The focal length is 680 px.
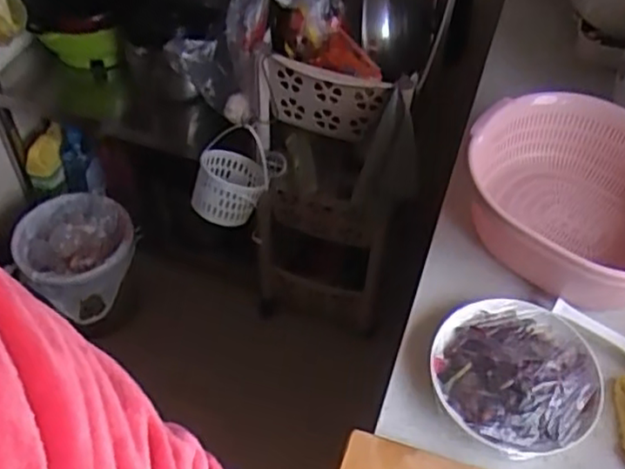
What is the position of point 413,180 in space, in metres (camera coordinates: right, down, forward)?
(0.170, -0.090, 1.124)

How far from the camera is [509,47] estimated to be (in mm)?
1079

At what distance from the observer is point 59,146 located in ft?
4.58

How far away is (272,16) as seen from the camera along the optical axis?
0.97 metres

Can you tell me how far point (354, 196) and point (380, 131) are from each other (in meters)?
0.17

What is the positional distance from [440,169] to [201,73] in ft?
1.31

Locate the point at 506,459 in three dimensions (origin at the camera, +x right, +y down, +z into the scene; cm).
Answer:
(19.4, 22.6, 67.3)

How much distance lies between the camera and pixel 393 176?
112.5 cm

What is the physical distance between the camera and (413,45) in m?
1.00

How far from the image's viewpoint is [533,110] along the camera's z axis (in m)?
0.82

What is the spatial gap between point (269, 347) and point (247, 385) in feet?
0.33

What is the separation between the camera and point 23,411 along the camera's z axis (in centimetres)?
21.0

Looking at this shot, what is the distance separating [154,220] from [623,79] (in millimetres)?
994

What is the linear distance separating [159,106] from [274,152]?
0.30 metres

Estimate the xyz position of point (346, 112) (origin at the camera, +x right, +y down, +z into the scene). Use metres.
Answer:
(0.052, -0.184, 1.014)

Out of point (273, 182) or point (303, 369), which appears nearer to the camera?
point (273, 182)

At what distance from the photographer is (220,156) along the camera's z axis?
114.5 centimetres

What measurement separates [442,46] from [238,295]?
2.315 ft

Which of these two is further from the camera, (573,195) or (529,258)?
(573,195)

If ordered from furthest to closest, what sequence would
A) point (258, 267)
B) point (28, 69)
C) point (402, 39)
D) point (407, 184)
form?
point (258, 267), point (28, 69), point (407, 184), point (402, 39)

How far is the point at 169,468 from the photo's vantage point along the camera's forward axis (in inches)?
12.51

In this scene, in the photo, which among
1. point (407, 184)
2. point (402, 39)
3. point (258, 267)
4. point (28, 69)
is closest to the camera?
point (402, 39)

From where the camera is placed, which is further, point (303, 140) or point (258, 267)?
point (258, 267)
